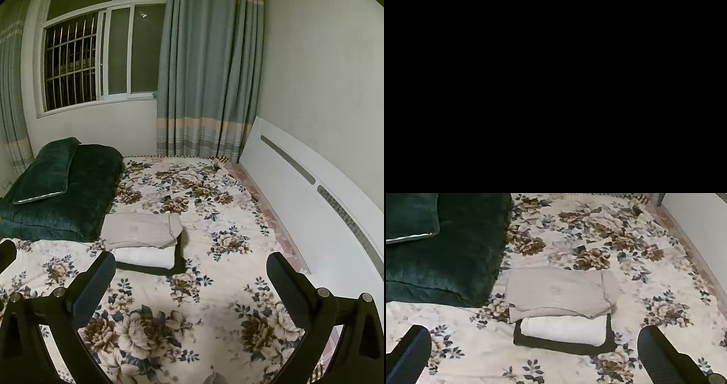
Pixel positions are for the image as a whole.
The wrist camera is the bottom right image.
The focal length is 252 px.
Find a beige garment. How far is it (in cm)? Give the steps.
Pixel: (557, 290)
Edge pixels: (505, 295), (619, 289)
Apparent size = sqrt((619 - 505)**2 + (295 - 289)**2) = 114 px
True size ~ 32.6 cm
Distance from the camera = focal length * true size / apparent size = 252 * 32.6 / 114 = 72.1 cm
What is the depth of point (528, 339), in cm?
70.9
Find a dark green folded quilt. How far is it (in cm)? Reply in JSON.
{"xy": [416, 258], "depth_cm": 82.2}
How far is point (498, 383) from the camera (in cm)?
62.9
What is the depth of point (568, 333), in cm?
66.8
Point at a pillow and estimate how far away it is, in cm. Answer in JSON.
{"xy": [405, 204], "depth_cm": 91.1}
